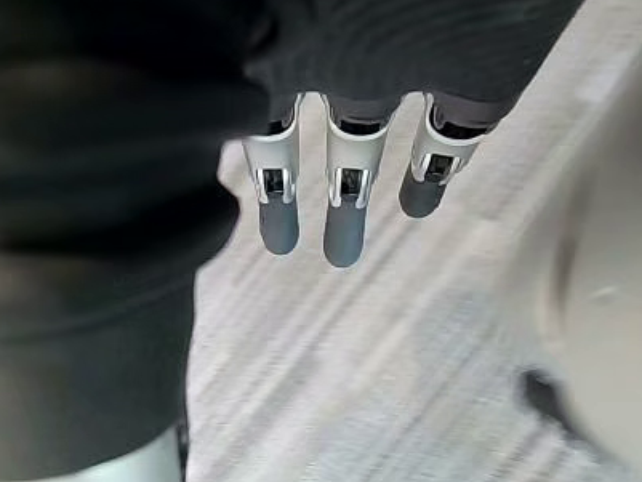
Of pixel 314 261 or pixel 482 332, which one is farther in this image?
pixel 314 261

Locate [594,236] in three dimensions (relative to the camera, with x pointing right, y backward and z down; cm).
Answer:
(8.5, -15.3, -0.1)

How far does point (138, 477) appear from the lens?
58mm

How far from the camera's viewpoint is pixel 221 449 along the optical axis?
0.63 m

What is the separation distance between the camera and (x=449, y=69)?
86mm

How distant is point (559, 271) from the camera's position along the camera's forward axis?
16.9 cm

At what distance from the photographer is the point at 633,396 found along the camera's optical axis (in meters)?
0.14

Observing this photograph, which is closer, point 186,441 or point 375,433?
point 186,441

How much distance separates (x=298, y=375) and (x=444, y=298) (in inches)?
8.33

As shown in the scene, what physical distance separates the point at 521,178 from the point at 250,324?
1.311 ft

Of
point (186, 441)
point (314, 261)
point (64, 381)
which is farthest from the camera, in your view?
point (314, 261)

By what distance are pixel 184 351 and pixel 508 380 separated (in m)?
0.54

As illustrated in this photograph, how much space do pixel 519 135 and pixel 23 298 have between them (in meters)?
0.64

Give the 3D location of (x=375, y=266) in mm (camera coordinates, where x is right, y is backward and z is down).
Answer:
(71, -628, 35)

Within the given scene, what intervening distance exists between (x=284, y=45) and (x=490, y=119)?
0.218 feet

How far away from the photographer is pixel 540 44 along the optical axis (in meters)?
0.08

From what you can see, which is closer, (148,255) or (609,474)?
(148,255)

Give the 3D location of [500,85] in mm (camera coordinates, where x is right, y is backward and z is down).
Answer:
(34, -94, -29)

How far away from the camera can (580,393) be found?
0.16 metres

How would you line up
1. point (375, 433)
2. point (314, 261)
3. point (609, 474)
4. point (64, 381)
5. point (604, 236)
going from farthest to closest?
point (314, 261)
point (375, 433)
point (609, 474)
point (604, 236)
point (64, 381)

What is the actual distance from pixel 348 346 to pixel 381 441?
119 mm

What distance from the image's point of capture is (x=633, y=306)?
0.14m

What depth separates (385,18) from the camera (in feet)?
0.23
